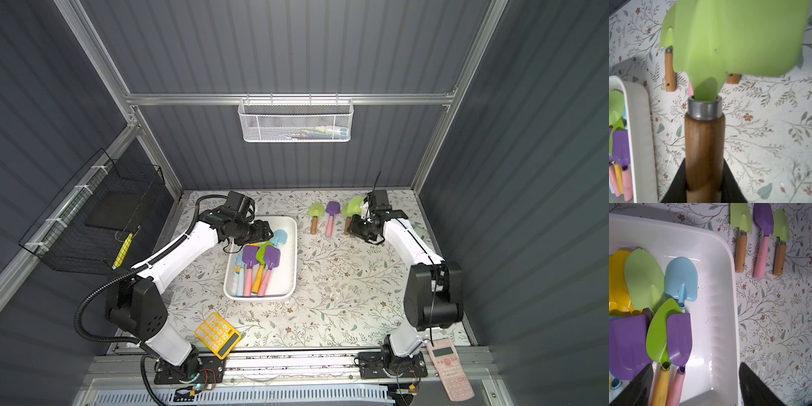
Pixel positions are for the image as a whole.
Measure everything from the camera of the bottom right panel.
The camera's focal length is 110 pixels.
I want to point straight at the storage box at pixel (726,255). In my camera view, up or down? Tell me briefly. In the picture, up.
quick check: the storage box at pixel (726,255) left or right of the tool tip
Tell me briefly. Confirmed: right.
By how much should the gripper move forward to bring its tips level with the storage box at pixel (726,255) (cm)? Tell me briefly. The storage box at pixel (726,255) is 15.3 cm ahead.
